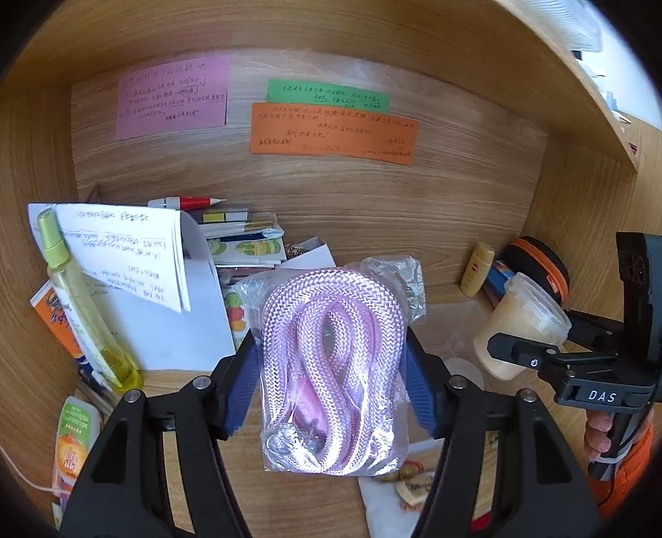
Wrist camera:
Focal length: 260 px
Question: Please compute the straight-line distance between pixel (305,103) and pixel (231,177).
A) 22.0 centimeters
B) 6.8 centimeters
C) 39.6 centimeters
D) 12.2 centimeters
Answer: D

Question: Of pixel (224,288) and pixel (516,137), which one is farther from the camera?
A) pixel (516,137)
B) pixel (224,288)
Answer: A

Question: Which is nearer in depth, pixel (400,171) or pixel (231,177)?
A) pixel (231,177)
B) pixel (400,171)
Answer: A

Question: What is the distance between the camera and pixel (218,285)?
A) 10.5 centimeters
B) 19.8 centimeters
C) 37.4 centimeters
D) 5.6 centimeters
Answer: B

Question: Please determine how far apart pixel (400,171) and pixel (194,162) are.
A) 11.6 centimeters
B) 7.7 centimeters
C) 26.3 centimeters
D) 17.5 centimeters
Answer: C

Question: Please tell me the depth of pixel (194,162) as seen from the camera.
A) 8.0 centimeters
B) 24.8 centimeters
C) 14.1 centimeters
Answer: B

